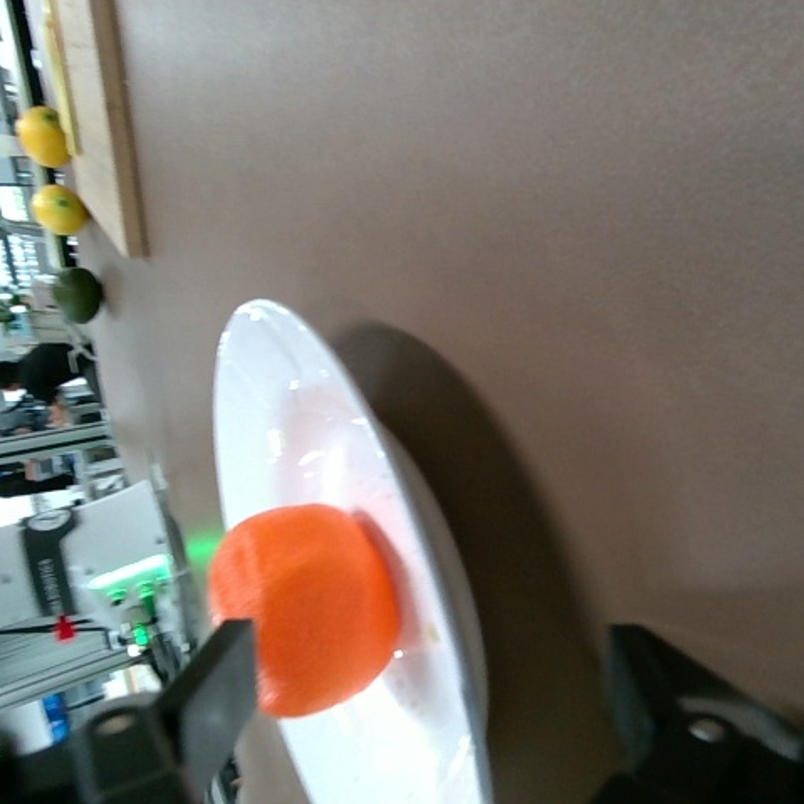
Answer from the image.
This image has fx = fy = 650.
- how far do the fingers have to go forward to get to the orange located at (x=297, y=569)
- 4.2 cm
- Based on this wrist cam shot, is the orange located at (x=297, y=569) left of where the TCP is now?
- Yes
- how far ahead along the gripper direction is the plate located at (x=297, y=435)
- 9.5 cm
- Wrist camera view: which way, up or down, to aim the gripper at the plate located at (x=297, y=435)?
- Up
